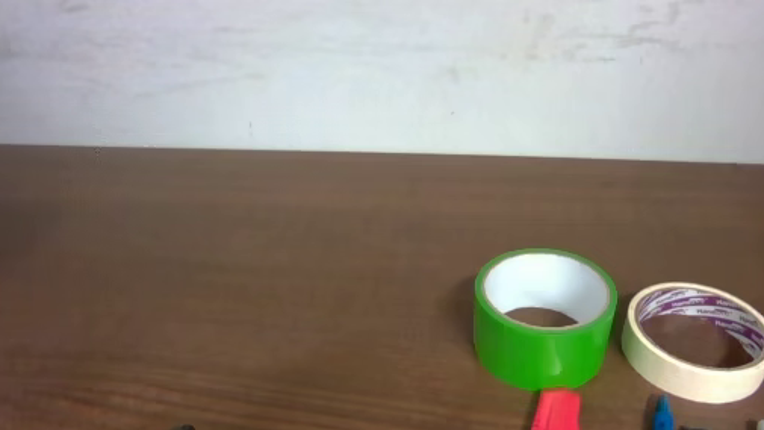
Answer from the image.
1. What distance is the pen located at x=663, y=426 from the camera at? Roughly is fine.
Approximately 28 centimeters.
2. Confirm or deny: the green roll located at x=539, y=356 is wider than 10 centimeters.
Nope.
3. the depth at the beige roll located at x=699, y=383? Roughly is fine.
That's 29 centimeters.
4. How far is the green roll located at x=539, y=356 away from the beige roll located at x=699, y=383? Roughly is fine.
I get 10 centimeters.
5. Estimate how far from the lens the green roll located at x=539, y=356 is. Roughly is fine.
I'd say 29 centimeters.
